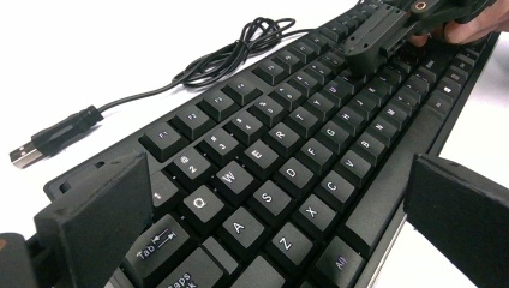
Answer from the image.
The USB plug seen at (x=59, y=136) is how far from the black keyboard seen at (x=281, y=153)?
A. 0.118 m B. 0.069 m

A.

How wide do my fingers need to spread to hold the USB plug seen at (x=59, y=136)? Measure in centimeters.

1.3 cm

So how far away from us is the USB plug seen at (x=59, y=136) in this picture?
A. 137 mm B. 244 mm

A.

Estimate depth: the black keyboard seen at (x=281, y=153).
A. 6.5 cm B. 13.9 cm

B.

